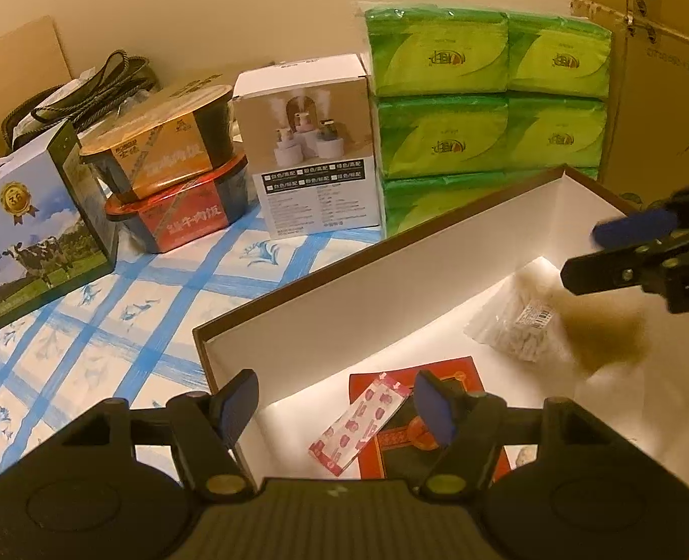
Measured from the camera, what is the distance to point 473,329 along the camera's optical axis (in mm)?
326

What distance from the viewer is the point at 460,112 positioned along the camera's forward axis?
0.320 m

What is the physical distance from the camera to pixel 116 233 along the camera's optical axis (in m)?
0.498

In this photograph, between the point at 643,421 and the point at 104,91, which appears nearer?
the point at 643,421

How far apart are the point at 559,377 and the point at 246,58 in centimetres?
104.7

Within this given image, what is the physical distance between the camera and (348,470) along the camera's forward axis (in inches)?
9.91

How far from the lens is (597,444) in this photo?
0.224 ft

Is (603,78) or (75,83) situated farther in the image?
(75,83)

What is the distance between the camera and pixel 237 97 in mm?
328

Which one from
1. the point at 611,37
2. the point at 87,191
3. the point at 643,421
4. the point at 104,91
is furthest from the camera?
the point at 104,91

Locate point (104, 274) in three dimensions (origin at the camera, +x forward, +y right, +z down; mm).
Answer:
(447, -333, -9)

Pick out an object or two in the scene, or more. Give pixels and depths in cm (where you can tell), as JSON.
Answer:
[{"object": "red card", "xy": [452, 372], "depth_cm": 29.8}, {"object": "milk carton", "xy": [24, 229], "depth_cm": 34.9}, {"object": "large cardboard box", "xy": [674, 92]}, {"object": "cloth", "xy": [604, 329], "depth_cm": 30.3}, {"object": "pink-and-white packet", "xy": [359, 428], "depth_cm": 27.4}, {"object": "white carton", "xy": [311, 148], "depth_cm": 37.2}]

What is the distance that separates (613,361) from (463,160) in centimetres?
24.7

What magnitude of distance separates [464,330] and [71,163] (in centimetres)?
50.5

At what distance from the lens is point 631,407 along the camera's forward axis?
247 millimetres

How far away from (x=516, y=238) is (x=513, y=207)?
0.043 meters

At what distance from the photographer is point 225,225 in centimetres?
47.7

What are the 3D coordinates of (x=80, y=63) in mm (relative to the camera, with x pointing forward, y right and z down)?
(982, -991, -826)
